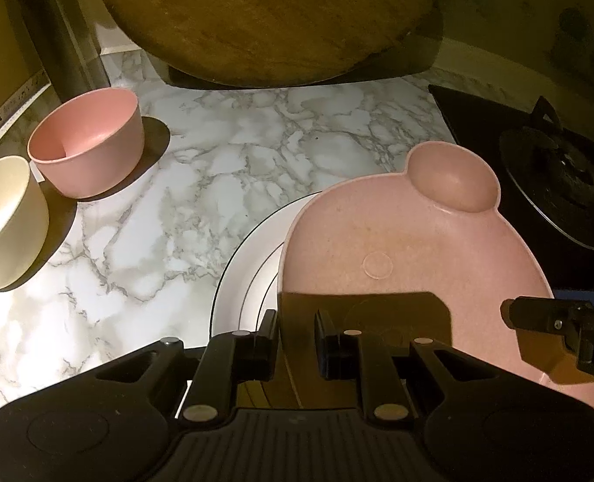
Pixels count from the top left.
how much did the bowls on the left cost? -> i can't tell what the bowls cost from a photo.
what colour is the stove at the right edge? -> the stove is black.
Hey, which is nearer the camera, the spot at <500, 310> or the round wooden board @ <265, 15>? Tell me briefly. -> The spot at <500, 310>, it seems.
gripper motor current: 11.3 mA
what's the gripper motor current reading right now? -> 11.3 mA
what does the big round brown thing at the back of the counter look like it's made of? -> it looks like it's made of wood.
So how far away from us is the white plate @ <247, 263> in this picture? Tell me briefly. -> Somewhere near 19.0 centimeters.
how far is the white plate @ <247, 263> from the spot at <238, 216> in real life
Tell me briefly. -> approx 6.9 centimeters
